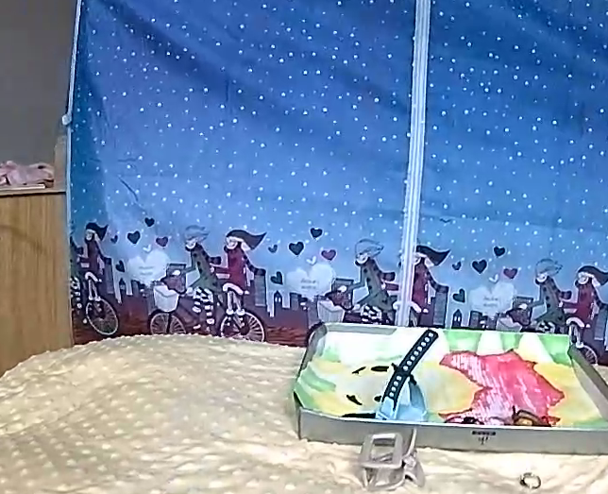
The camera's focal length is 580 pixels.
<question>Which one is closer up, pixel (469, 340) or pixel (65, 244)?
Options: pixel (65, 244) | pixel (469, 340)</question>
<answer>pixel (469, 340)</answer>
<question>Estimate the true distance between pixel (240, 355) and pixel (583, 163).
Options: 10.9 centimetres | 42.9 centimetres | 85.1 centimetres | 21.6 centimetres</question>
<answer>85.1 centimetres</answer>
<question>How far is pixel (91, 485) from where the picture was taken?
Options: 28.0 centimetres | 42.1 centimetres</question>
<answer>42.1 centimetres</answer>
